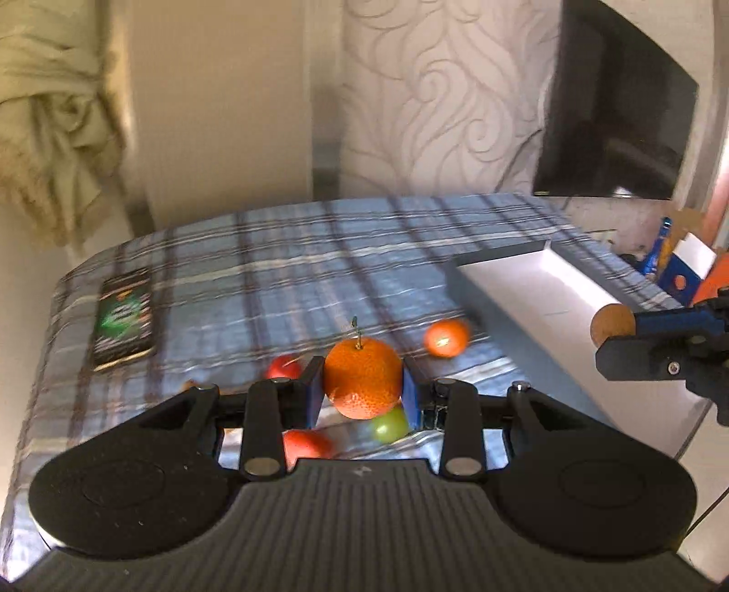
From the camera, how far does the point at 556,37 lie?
54.9 cm

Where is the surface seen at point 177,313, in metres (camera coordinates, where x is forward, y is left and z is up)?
(0.330, 0.202, -0.030)

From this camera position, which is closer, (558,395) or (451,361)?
(558,395)

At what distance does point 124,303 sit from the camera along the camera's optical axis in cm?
32.5

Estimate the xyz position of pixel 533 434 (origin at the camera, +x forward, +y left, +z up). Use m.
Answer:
(0.067, -0.039, -0.035)

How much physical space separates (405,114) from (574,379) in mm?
563

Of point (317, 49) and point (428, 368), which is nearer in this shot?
point (428, 368)

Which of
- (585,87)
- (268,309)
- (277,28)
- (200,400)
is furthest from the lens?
(585,87)

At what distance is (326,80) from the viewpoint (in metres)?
0.467

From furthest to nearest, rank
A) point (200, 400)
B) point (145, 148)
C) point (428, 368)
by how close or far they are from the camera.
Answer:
point (145, 148), point (428, 368), point (200, 400)

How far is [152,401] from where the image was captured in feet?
0.785

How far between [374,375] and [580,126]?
2.694ft

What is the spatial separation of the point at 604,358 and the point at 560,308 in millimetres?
275

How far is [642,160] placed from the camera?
0.760 metres

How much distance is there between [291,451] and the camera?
19.7 cm

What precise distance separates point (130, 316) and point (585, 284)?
537 mm

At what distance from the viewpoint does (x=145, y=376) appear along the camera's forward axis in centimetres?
25.9

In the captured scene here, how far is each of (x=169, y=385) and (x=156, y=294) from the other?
14.7 centimetres

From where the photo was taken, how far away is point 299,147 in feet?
1.742

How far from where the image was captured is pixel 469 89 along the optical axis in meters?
0.597

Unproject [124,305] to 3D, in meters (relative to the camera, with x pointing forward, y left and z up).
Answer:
(0.324, 0.277, -0.023)

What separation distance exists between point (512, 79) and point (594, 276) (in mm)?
518

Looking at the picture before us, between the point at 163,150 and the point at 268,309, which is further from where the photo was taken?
the point at 163,150
